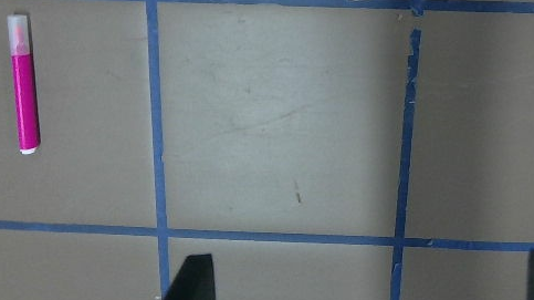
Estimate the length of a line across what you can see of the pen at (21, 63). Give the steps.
Real span ≈ 13.3 cm
Edge pixels: (17, 13), (30, 153)
Span in the image = √((30 − 17)² + (153 − 13)²) = 141 px
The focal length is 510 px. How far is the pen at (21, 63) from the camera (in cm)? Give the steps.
Distance = focal length × real span ÷ span in the image = 510 × 13.3 ÷ 141 = 48.1 cm
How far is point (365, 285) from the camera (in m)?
0.521
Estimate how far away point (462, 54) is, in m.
0.462
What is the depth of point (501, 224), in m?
0.500
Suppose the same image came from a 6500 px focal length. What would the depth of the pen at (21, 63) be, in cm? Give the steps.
Distance = focal length × real span ÷ span in the image = 6500 × 13.3 ÷ 141 = 613.1 cm
